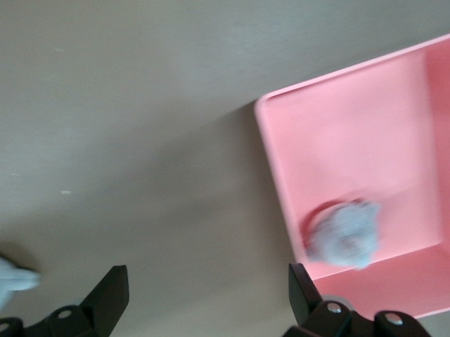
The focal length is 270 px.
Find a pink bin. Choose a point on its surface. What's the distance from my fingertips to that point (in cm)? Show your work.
Where the fingertips would meet: pixel (208, 268), depth ≈ 16.4 cm
Pink bin: pixel (358, 131), depth ≈ 36.5 cm
Ahead = object depth - fingertip depth = 36.5 - 16.4 = 20.1 cm
Right of the fingertips ≈ 18.9 cm
Down from the fingertips ≈ -11.1 cm
Straight-line distance = sqrt(ahead^2 + right^2 + down^2) = sqrt(20.1^2 + 18.9^2 + (-11.1)^2) = 29.7 cm
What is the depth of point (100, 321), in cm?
11.7
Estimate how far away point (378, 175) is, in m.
0.385
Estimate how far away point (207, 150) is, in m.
0.366
